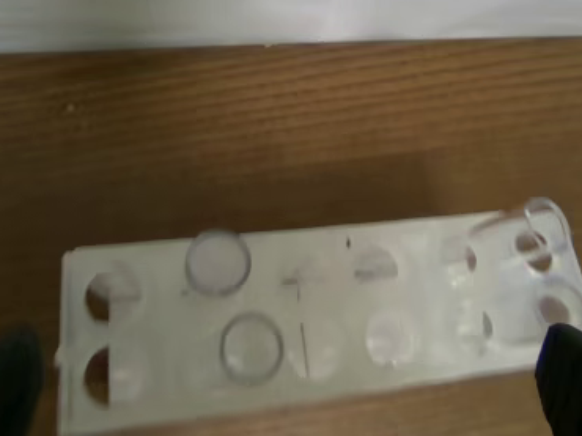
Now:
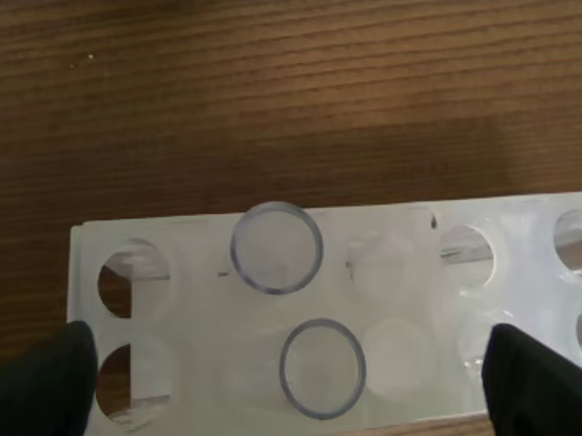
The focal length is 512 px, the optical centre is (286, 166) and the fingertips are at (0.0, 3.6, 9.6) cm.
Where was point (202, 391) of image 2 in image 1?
[166, 381]
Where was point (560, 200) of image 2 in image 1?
[444, 223]
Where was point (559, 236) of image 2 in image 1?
[446, 251]
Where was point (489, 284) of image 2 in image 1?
[393, 289]
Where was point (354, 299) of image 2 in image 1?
[286, 305]
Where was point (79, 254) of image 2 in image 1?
[70, 274]
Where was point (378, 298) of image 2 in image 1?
[307, 304]
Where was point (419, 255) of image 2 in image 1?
[336, 269]
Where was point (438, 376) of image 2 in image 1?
[350, 362]
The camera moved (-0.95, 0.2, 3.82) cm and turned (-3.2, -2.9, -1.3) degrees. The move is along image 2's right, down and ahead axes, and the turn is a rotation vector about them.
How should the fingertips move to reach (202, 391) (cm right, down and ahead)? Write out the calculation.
Same point in image 1: (166, 381)
Lens distortion: small
Corrected for the turn = (166, 381) rotated by (3.2, 2.9, 1.3) degrees = (191, 344)
Parallax in y = 344 - 391 = -47 px
Pixels from centre = 344 - 166 = 178 px
Depth = (focal length × move down - pixels from centre × move ahead) / parallax = (512 × 0.2 - 178 × 3.82) / (-47) = (102.4 - 679.96) / (-47) = -577.56 / (-47) = 12.3 cm
Right of the camera = (x - centre x) × depth / focal length = (202 - 286) × 12.3 / 512 = -2.0 cm
Down from the camera = (y - centre y) × depth / focal length = (391 - 166) × 12.3 / 512 = 5.4 cm
From the fingertips = (right, down, depth) - fingertips = (-2.0, 5.4, 12.3) - (0.0, 3.6, 9.6) = (-2.0, 1.8, 2.7) cm
Would the fingertips close on that exact spot? no
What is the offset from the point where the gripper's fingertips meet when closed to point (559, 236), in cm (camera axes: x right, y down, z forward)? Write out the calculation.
Same point in image 1: (446, 251)
Lens distortion: small
Corrected for the turn = (446, 251) rotated by (3.2, 2.9, 1.3) degrees = (472, 227)
Parallax in x = 472 - 559 = -87 px
Pixels from centre = 472 - 286 = 186 px
Depth = (focal length × move right - pixels from centre × move ahead) / parallax = (512 × (-0.95) - 186 × 3.82) / (-87) = (-486.4 - 710.52) / (-87) = -1196.92 / (-87) = 13.8 cm
Right of the camera = (x - centre x) × depth / focal length = (559 - 286) × 13.8 / 512 = 7.4 cm
Down from the camera = (y - centre y) × depth / focal length = (236 - 166) × 13.8 / 512 = 1.9 cm
From the fingertips = (right, down, depth) - fingertips = (7.4, 1.9, 13.8) - (0.0, 3.6, 9.6) = (7.4, -1.7, 4.2) cm
Would the fingertips close on that exact spot? no
